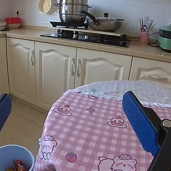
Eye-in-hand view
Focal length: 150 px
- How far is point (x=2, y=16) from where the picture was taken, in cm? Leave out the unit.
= 169.6
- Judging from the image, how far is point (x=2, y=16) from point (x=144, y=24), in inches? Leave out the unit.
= 73.5
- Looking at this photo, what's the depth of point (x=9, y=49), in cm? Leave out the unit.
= 135.8
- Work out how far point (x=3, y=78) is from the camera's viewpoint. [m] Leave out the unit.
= 1.447
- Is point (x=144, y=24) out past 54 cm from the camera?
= yes
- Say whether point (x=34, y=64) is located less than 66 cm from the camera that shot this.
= no
